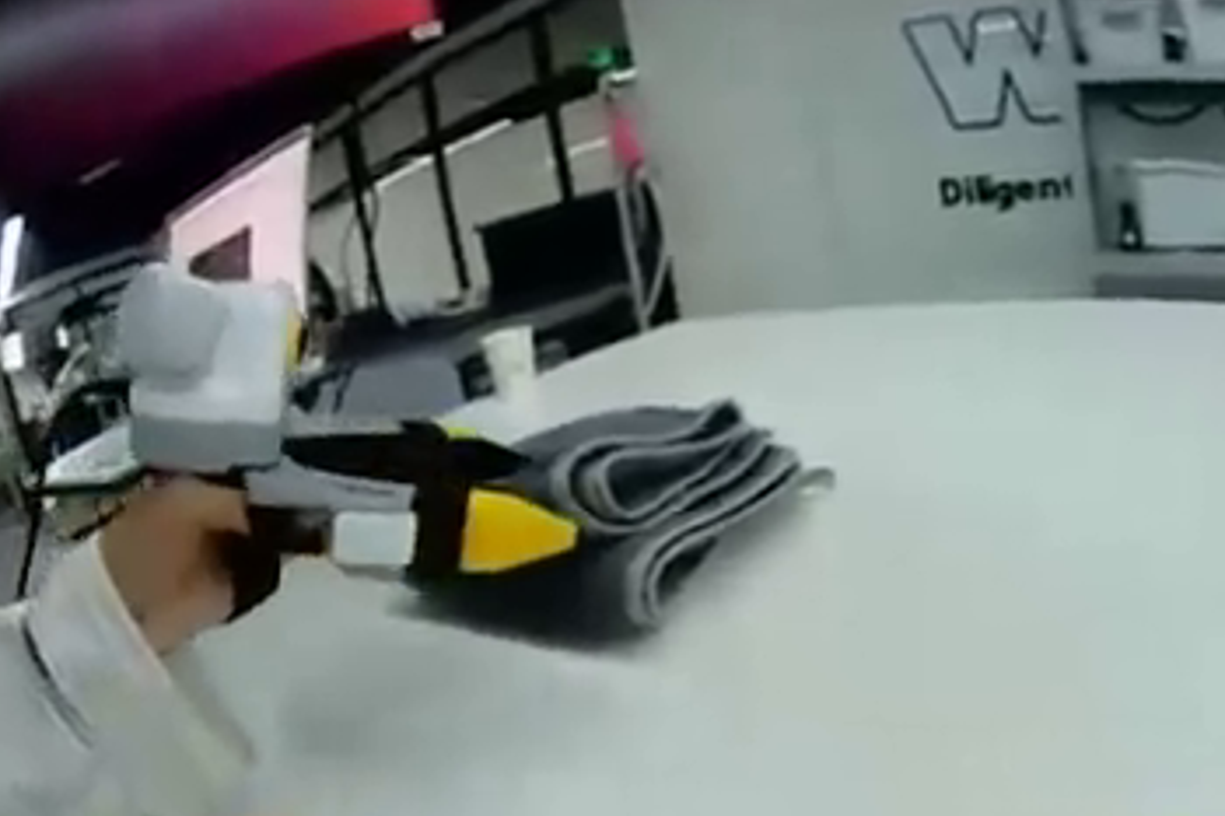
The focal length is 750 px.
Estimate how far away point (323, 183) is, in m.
4.68
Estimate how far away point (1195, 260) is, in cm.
173.4
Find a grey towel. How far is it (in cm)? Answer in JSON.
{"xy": [652, 481], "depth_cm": 36.6}
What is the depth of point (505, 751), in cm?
26.9
